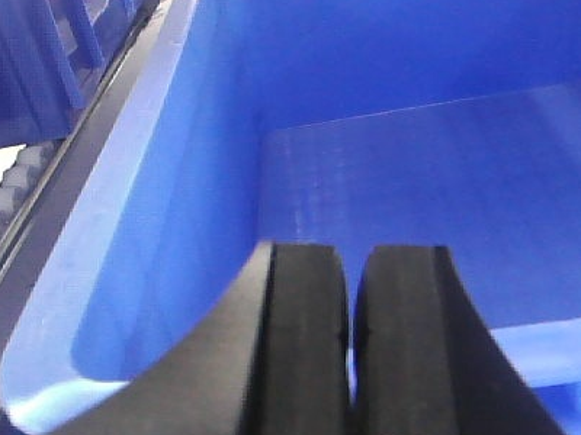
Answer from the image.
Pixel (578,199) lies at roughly 44 cm from the camera.
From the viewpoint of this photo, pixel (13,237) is 55 cm away.
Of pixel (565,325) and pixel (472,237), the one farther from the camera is pixel (472,237).
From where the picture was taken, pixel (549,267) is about 40 cm away.
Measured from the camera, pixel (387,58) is 55 cm away.
